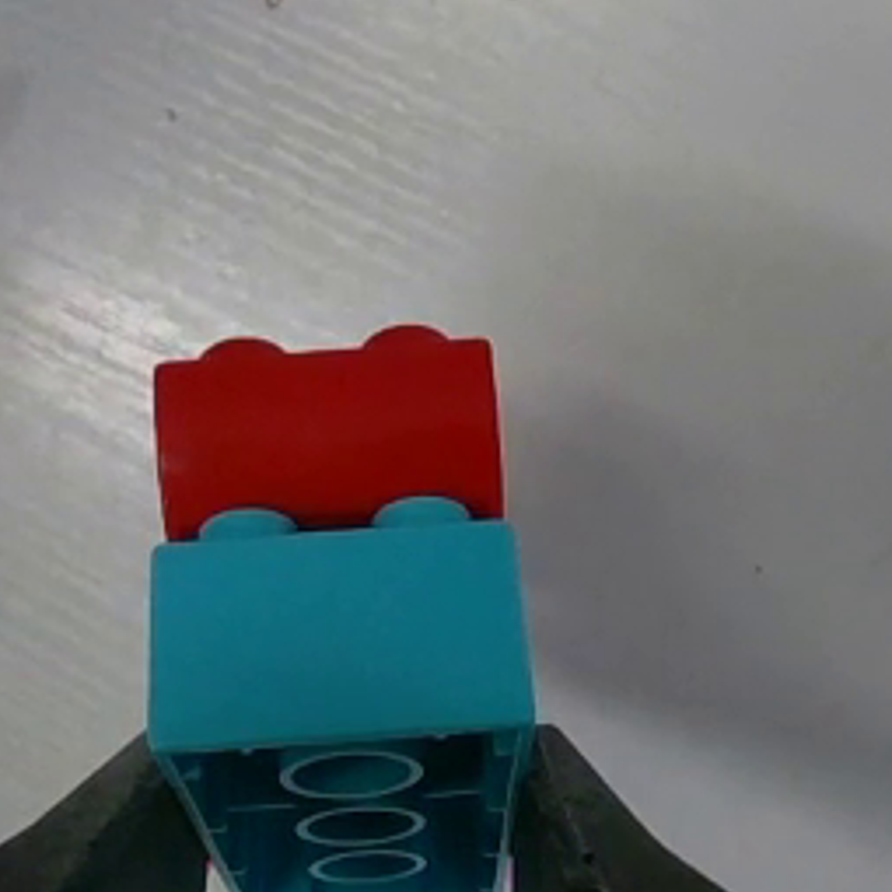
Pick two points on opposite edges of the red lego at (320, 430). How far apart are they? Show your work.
Real size ≈ 3.1 cm
Opposite edges: (160, 443), (498, 417)
Size in pixels = sqrt((498 - 160)^2 + (443 - 417)^2) = 339 px
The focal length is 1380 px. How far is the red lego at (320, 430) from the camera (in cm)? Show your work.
Distance = focal length * real size / size in pixels = 1380 * 3.1 / 339 = 12.6 cm
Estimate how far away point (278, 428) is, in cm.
12.6
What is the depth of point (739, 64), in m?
0.189
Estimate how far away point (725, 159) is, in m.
0.193
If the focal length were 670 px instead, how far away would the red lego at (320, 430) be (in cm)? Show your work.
Distance = focal length * real size / size in pixels = 670 * 3.1 / 339 = 6.1 cm
